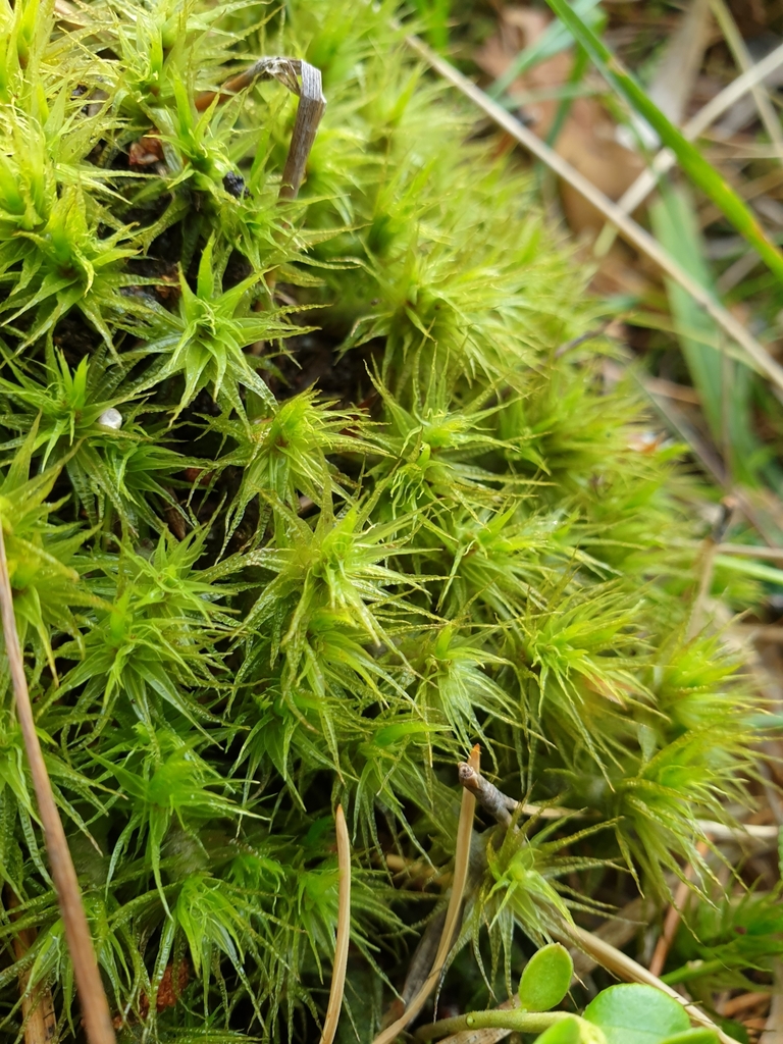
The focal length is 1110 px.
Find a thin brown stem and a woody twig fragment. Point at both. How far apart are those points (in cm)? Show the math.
Thin brown stem: at (673, 917), depth ~ 11.3 cm
Woody twig fragment: at (305, 109), depth ~ 10.2 cm
Gap in the image plane ~ 8.7 cm
Depth gap = 11.3 - 10.2 = 1.1 cm
Straight-line distance = sqrt(gap in the image plane**2 + depth gap**2) = sqrt(8.7**2 + 1.1**2) = 8.8 cm
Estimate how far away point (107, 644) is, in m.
0.094
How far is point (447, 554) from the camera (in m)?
0.107
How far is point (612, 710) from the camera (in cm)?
10.8
